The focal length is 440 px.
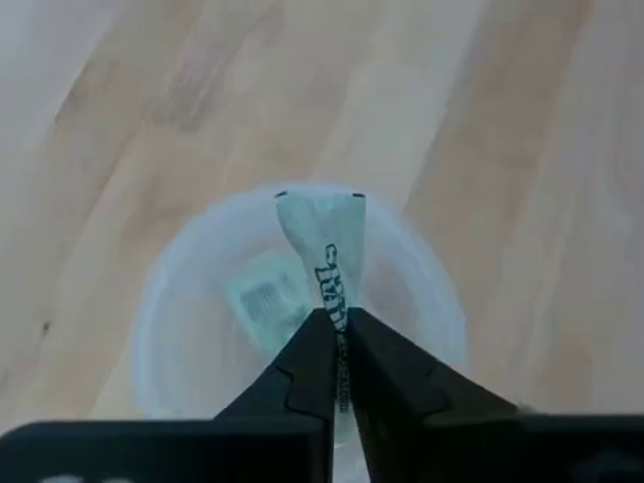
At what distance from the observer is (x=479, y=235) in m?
0.200

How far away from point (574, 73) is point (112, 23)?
25.2 centimetres

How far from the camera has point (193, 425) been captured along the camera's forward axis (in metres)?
0.035

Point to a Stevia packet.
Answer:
[321, 242]

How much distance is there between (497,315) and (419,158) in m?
0.080

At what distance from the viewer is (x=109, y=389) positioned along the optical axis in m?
0.190

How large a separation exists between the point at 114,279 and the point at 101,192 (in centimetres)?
4.8

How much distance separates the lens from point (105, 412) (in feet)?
0.617

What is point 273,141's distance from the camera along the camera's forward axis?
219 millimetres

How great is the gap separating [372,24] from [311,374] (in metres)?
0.216

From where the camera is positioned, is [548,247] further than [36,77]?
No

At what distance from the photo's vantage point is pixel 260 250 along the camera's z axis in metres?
0.197

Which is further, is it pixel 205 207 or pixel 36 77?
pixel 36 77

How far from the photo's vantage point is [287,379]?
0.069m

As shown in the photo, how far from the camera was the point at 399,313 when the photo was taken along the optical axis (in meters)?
0.193

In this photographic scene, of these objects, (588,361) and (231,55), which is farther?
(231,55)

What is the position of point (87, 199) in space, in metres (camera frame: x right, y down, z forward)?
(-0.121, -0.022, 0.217)

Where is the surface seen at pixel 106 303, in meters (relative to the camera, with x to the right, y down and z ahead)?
(-0.104, 0.030, 0.201)
